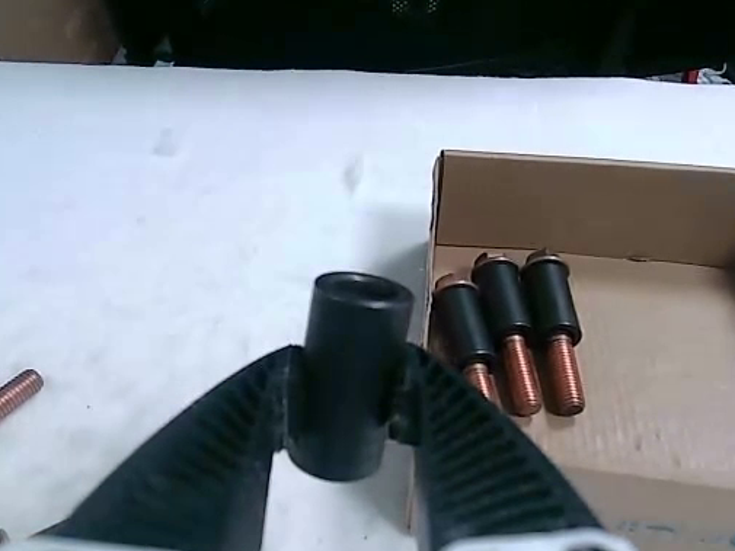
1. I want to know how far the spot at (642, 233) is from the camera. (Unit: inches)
11.2 in from the camera.
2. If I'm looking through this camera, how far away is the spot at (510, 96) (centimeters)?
Estimated at 40.9 cm.
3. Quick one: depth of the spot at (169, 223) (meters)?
Somewhere near 0.317 m.
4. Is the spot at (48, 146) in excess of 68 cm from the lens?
no
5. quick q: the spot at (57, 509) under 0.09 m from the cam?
no
